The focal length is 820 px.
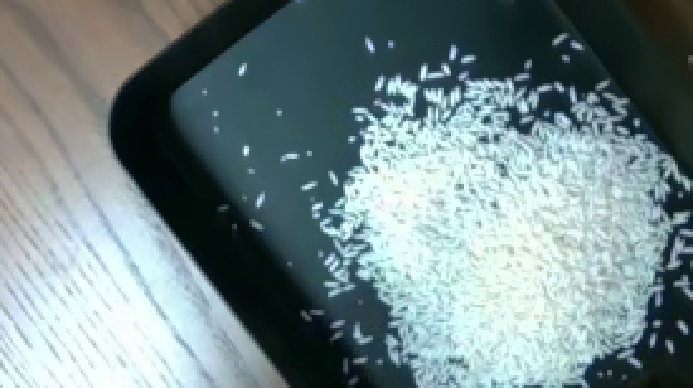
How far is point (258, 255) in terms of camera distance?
14.18 inches

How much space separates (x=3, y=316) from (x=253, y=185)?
5.24 inches

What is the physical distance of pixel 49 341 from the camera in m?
0.370

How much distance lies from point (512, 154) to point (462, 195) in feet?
0.088

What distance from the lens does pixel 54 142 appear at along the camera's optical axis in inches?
14.07

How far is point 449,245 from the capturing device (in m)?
0.358

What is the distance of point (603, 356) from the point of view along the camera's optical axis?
0.363m

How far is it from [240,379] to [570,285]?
0.486 feet

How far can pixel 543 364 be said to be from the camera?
36.3 cm

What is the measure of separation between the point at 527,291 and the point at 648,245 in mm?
53

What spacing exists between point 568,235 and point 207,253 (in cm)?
15.2

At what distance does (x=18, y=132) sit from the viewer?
35.7 centimetres

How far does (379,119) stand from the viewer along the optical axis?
351mm

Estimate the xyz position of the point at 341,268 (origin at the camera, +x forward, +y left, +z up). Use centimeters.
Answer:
(36.0, 0.3, -3.2)

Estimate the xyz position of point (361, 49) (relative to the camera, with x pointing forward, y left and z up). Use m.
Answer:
(0.347, -0.006, 0.062)

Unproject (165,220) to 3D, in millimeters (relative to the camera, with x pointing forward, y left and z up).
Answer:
(344, 78, -11)

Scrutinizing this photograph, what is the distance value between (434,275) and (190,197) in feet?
0.363

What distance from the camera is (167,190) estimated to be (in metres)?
0.352
